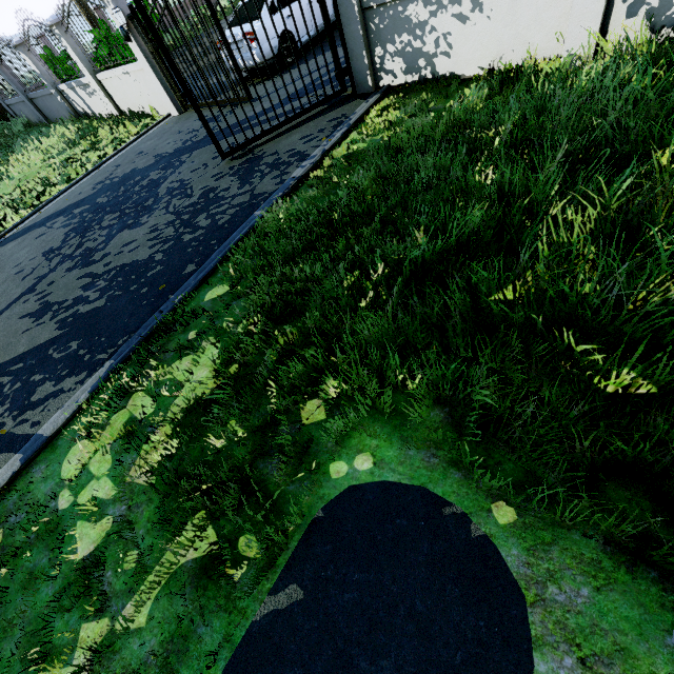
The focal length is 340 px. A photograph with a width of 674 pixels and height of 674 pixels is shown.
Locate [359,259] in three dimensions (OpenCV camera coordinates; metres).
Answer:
(0.22, -0.77, 3.33)

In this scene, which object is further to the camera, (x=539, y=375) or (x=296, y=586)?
(x=539, y=375)

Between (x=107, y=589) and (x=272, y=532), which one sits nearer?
(x=272, y=532)

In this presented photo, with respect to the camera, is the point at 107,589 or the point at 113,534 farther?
the point at 113,534

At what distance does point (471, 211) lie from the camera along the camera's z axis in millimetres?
3258

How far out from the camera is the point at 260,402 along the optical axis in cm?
277

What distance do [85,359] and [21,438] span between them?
0.96 m

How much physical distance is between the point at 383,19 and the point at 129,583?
24.8ft

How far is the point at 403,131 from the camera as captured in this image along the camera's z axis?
477cm

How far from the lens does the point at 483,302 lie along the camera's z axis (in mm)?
2531

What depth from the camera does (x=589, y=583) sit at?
5.18 ft

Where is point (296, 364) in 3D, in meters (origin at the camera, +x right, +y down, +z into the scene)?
(-0.34, 0.23, 2.79)

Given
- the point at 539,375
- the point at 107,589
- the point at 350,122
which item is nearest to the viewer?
the point at 539,375

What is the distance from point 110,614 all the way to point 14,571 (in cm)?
108

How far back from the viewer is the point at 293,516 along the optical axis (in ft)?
7.07

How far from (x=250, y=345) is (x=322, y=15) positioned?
18.9 feet

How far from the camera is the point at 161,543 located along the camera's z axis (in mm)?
2295

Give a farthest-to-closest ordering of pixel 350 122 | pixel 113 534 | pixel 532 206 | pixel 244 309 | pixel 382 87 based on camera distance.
1. pixel 382 87
2. pixel 350 122
3. pixel 244 309
4. pixel 532 206
5. pixel 113 534

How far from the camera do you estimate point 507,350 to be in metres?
2.23

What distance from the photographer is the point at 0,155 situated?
37.4ft

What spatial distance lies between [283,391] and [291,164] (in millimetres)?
4128

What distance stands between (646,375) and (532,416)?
61 centimetres

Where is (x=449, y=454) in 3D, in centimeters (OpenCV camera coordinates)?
(70, 73, 210)
